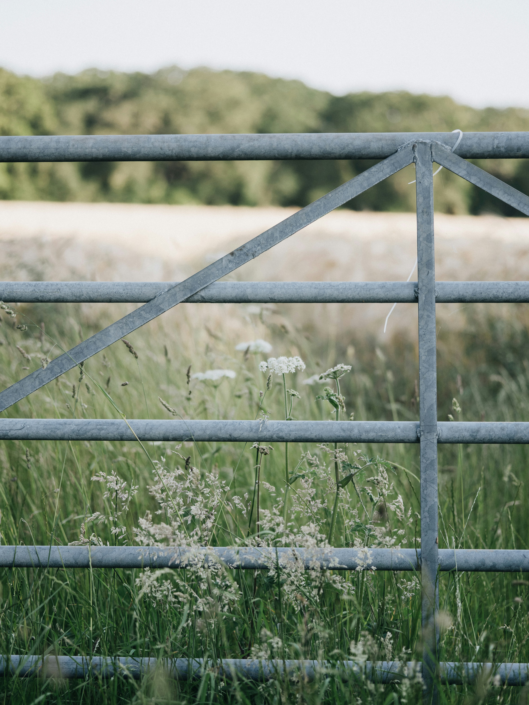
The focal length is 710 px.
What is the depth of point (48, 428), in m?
1.100
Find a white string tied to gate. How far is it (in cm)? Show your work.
Pixel: (416, 260)
Edges: (385, 330), (457, 129)
Span in the image = √((457 - 385)² + (330 - 129)²) = 214 px
Real span ≈ 33.6 cm
Distance from the camera = focal length · real span / span in the image = 710 · 33.6 / 214 = 111.5 cm
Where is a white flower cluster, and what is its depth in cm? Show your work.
Pixel: (282, 364)
Edges: (259, 366), (304, 363)
Span in the image = √((304 - 259)² + (366 - 363)²) = 45 px
Real span ≈ 7.4 cm
Distance from the camera = focal length · real span / span in the image = 710 · 7.4 / 45 = 116.8 cm
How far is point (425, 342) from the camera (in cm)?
108.3
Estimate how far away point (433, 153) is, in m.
1.103
